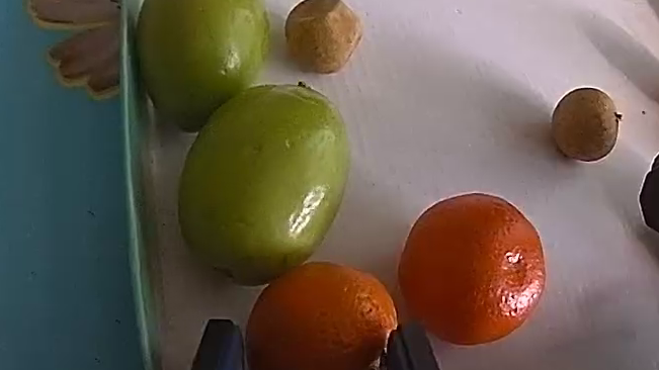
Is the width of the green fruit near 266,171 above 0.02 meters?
yes
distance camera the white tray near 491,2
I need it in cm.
24.4 centimeters
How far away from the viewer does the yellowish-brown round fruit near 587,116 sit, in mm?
193 millimeters
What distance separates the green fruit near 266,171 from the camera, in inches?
5.3 inches
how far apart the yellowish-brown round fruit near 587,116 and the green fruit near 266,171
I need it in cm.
12.0 centimeters
